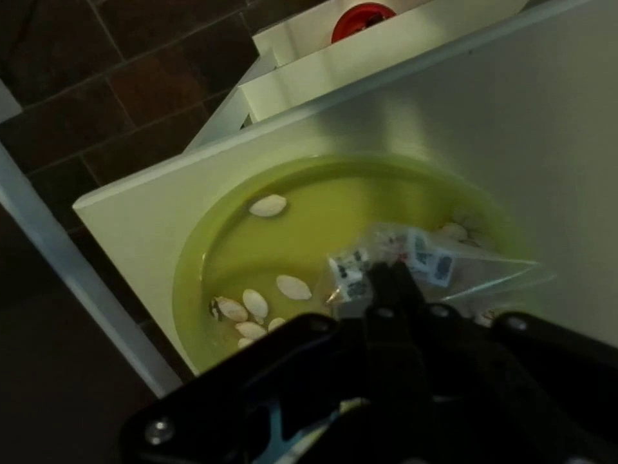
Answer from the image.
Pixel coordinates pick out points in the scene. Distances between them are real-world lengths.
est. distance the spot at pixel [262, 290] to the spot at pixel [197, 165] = 7.4 cm.
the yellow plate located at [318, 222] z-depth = 23.2 cm.
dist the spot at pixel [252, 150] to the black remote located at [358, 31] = Not in view.
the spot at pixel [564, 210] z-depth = 23.0 cm.
